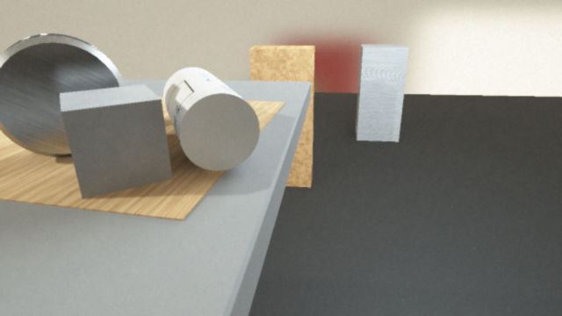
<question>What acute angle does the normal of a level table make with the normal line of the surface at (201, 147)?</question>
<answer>approx. 90 degrees</answer>
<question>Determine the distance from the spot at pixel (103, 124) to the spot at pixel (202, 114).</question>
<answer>approx. 56 mm</answer>
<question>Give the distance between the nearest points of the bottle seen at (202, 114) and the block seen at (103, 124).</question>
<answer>approx. 7 mm</answer>
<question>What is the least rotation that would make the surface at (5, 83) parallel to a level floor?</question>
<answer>approx. 90 degrees</answer>
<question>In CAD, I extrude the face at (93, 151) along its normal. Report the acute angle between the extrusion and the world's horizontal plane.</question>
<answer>approx. 0 degrees</answer>
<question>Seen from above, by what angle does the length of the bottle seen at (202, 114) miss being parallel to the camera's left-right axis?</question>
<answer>approx. 69 degrees</answer>
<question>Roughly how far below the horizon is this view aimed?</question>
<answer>approx. 22 degrees</answer>
